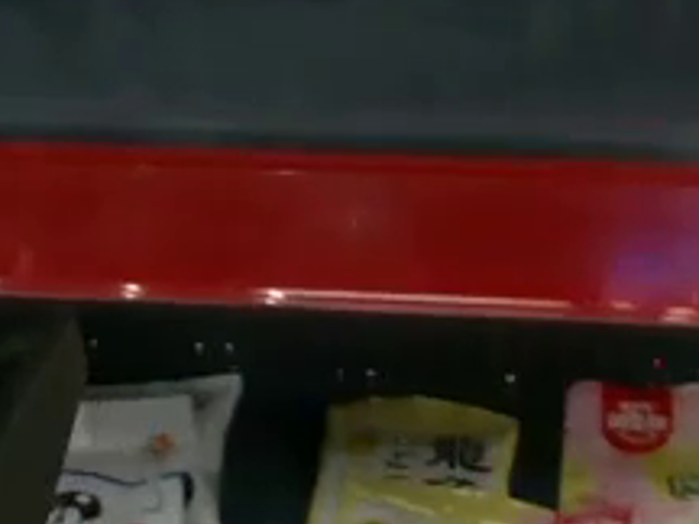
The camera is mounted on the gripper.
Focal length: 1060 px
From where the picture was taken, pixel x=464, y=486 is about 26.8 inches away.
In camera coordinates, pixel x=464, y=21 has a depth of 12.7 inches.
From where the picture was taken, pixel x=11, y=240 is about 11.2 inches away.
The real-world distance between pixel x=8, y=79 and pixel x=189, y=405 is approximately 16.2 inches.
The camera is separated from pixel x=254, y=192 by 10.7 inches.
